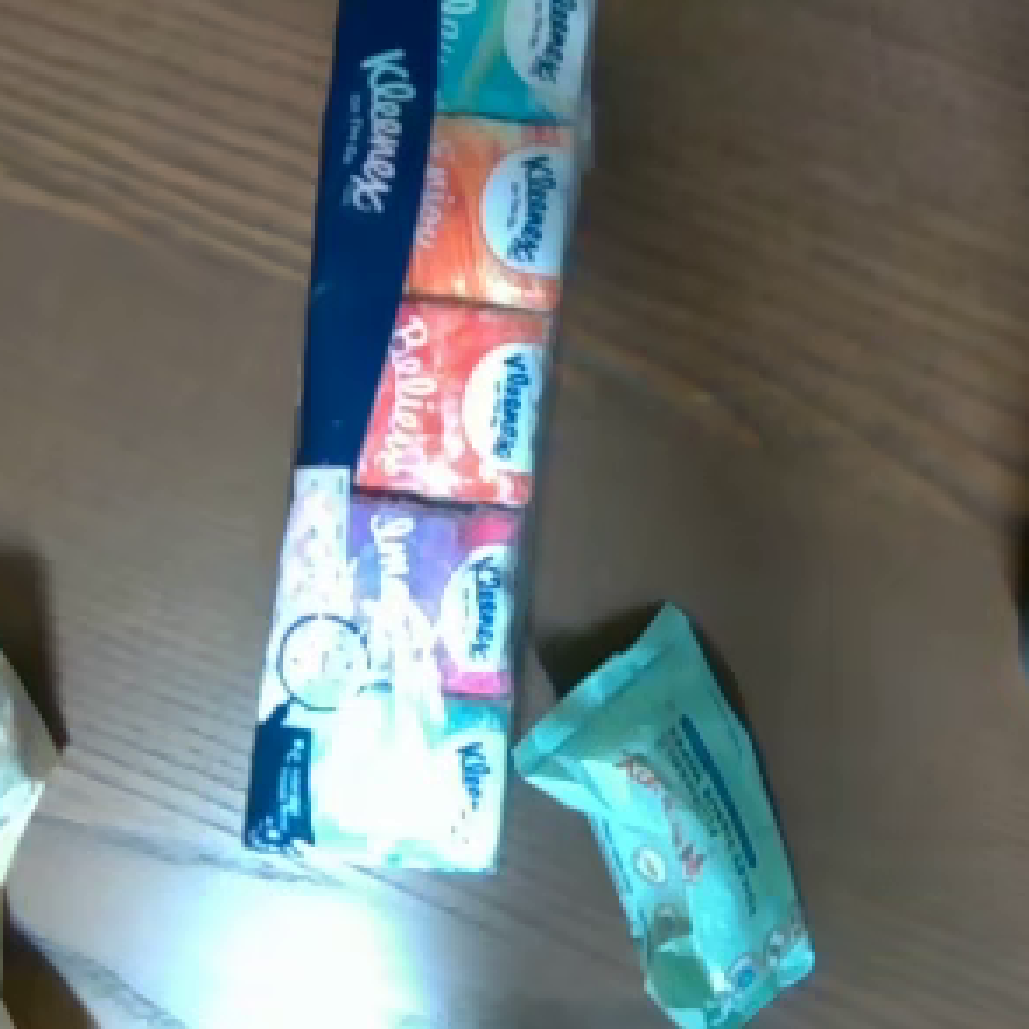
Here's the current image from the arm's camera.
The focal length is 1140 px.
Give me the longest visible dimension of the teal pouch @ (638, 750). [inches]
about 5 inches

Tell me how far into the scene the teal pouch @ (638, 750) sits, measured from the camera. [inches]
about 13 inches

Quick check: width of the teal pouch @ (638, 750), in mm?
about 55 millimeters

